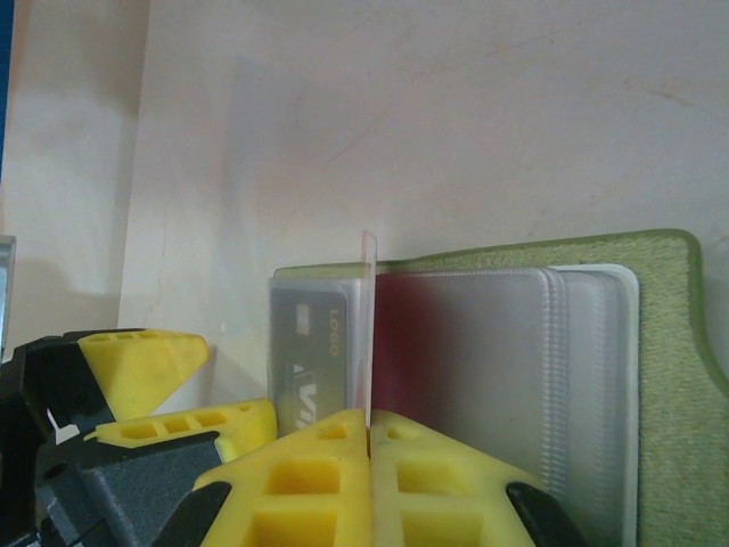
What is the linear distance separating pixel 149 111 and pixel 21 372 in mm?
380

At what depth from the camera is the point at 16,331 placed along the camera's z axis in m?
0.533

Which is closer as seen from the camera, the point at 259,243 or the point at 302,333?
the point at 302,333

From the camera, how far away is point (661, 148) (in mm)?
78

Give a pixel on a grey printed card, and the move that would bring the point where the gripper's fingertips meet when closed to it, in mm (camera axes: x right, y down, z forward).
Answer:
(306, 342), offset (-19, -11, 53)

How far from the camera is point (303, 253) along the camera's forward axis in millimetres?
180

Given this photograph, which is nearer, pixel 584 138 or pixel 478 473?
pixel 478 473

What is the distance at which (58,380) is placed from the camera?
218 millimetres

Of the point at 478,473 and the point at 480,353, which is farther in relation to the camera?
the point at 480,353

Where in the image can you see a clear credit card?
(368, 331)

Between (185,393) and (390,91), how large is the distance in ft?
0.801

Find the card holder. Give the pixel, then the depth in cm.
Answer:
(490, 365), 10.1 cm

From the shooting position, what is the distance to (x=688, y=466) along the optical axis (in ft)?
0.231

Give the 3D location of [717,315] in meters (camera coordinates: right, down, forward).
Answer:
(0.056, 0.007, 0.069)

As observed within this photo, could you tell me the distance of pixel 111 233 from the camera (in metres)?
0.582

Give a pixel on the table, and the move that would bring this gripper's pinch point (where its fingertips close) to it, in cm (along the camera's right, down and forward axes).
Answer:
(342, 114), offset (-0.9, -9.2, 7.1)

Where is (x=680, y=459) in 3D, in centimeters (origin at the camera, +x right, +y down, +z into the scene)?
(5.1, 3.0, 7.2)

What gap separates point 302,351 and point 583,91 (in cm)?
10.9

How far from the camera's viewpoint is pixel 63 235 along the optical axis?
550 millimetres

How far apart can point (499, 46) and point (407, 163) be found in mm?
39

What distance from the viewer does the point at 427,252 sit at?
0.404 feet
